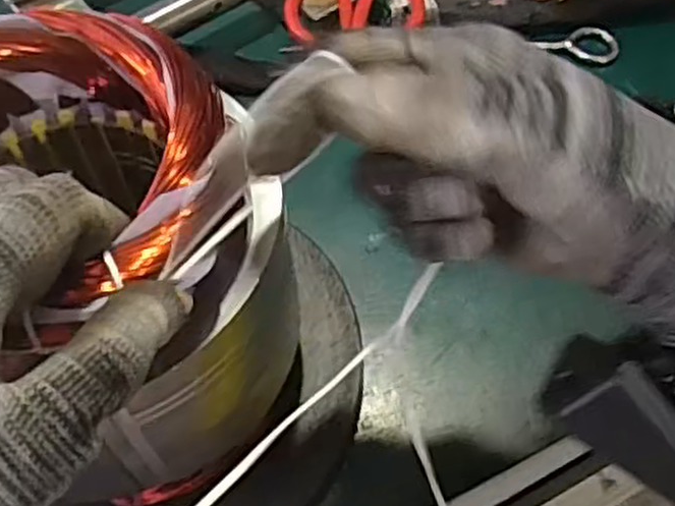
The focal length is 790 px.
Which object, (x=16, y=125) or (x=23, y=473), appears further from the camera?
(x=16, y=125)

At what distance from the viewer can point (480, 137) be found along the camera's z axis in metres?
0.201

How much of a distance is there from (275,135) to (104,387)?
8.0 cm

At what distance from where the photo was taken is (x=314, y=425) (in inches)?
14.67

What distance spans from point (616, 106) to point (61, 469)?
0.563 ft

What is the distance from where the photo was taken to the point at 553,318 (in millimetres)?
404

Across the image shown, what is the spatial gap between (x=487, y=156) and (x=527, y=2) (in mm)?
341

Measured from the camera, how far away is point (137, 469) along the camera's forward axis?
1.002 ft

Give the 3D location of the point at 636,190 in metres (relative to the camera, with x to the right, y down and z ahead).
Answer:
(0.079, -0.016, 0.203)

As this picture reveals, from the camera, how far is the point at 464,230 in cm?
23.6

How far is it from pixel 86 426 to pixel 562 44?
0.408 metres

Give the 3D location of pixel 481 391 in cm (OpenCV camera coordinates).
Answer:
(7.0, 6.7, 38.7)

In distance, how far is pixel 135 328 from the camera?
22.0 centimetres

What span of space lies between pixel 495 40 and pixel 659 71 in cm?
33.0

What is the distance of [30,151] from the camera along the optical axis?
31.6cm

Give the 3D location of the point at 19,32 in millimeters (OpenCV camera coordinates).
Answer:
(-115, -80, 287)

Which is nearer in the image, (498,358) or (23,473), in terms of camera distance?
(23,473)

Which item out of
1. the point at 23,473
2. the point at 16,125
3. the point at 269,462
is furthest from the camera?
the point at 269,462

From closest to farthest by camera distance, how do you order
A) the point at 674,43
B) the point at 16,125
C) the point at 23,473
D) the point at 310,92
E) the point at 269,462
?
the point at 23,473 < the point at 310,92 < the point at 16,125 < the point at 269,462 < the point at 674,43

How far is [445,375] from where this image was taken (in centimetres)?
39.5

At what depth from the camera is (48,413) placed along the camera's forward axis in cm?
20.1

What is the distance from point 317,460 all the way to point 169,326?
0.159 metres

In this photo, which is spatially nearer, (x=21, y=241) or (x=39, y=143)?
(x=21, y=241)
